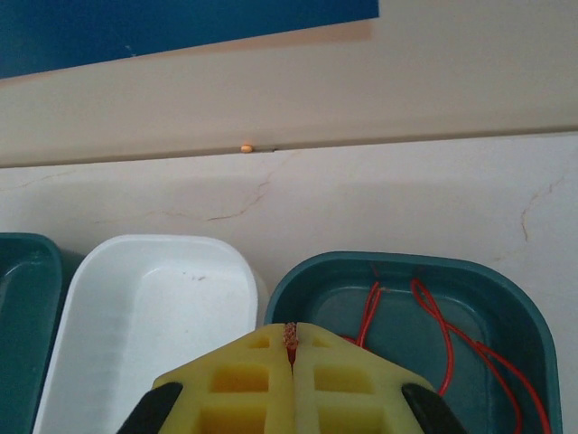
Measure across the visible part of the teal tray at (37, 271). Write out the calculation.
True size ≈ 13.0 cm
Edges: (40, 236), (40, 396)
Apparent size = 396 - 236 = 160 px
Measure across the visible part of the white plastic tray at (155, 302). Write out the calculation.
True size ≈ 17.7 cm
Edges: (45, 384), (231, 246)
Apparent size = √((231 - 45)² + (384 - 246)²) = 232 px
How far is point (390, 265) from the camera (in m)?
0.230
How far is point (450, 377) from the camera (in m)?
0.246
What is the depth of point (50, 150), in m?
0.404
